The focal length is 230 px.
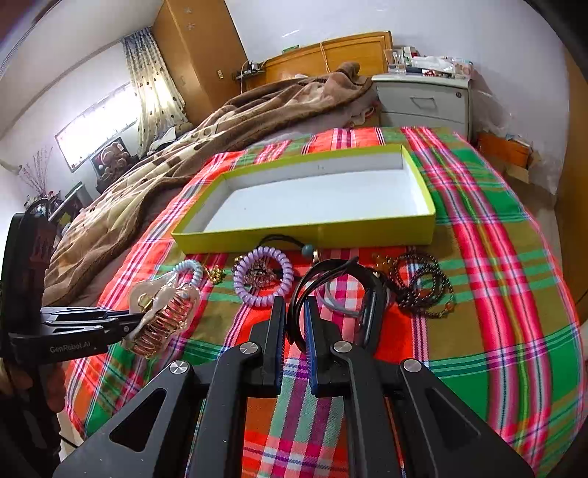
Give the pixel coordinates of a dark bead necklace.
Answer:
[423,291]

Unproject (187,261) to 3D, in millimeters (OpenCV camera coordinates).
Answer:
(-120, 17, 238)

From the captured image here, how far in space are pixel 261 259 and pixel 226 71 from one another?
223.5 cm

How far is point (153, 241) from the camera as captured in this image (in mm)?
322

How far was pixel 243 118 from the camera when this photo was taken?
1.01 metres

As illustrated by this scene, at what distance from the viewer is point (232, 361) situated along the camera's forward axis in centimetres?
6.9

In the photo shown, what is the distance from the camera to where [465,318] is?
12.1 cm

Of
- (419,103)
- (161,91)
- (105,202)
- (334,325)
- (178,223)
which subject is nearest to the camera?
(334,325)

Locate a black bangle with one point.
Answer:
(331,294)

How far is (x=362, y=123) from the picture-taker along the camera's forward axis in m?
0.82

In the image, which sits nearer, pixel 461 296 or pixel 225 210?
pixel 461 296

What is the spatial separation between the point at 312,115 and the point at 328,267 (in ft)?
2.22

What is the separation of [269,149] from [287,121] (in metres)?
0.26

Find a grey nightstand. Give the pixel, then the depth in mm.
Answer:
(423, 99), 623 mm

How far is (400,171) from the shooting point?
26.3 centimetres

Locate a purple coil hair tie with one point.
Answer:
(263, 276)

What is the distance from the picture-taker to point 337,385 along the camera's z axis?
0.209 feet

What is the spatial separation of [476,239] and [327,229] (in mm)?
146

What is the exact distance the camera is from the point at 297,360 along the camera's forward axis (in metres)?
0.14

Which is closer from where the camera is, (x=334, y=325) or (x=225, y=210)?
(x=334, y=325)

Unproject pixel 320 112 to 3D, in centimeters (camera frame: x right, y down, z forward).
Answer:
(9.3, -44.4, 65.0)
